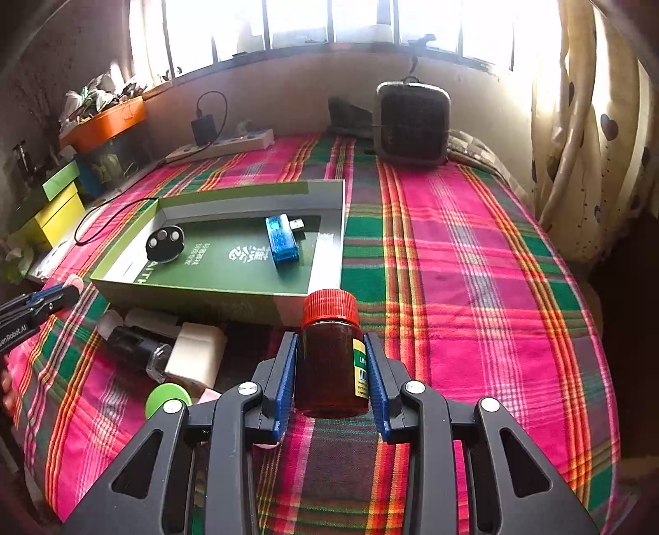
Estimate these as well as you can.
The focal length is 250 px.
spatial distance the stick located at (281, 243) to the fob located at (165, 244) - 13 centimeters.
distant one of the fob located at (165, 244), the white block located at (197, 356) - The fob.
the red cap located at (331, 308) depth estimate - 11 centimeters.
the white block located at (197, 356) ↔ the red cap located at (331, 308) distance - 9 centimeters.
